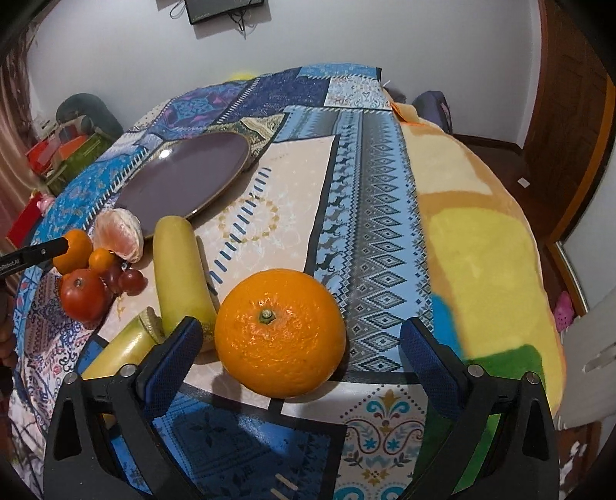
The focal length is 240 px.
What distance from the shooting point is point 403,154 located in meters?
0.23

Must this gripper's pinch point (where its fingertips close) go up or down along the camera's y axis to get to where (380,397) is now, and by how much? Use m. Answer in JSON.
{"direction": "down", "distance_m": 0.040}

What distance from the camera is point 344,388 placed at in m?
0.11

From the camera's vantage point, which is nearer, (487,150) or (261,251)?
(261,251)

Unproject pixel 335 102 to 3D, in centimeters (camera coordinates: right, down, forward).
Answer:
(6.4, -28.3, 37.2)

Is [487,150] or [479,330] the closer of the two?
[479,330]

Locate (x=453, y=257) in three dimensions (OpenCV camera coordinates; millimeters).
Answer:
(114, 1, 152)

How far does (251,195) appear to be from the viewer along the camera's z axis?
8.67 inches

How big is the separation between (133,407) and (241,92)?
615 mm

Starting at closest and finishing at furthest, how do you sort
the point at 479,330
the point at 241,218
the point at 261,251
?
the point at 479,330 → the point at 261,251 → the point at 241,218

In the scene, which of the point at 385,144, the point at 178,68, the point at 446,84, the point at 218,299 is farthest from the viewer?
the point at 446,84

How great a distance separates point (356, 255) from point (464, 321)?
0.290 feet

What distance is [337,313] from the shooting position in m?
0.11

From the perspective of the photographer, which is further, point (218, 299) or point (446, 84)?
point (446, 84)

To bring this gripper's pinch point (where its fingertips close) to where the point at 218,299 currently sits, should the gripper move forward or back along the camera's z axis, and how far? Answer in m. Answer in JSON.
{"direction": "forward", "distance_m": 0.027}

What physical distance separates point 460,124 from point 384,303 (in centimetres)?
176.2

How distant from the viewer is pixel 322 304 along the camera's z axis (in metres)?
0.10

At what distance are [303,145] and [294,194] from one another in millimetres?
97

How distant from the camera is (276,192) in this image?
0.719 ft

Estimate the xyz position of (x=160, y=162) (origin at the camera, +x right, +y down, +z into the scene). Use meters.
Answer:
(-0.204, -0.134, 0.284)

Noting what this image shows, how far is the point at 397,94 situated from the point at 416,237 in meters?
1.40

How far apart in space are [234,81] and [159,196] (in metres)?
0.48

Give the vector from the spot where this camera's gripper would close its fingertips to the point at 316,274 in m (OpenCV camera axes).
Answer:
(0.009, -0.023, 0.030)

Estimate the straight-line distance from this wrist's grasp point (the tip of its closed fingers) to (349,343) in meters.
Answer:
0.03

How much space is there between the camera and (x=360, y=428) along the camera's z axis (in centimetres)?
9.8

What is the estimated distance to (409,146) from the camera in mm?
241

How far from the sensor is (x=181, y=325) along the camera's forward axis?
0.310 ft
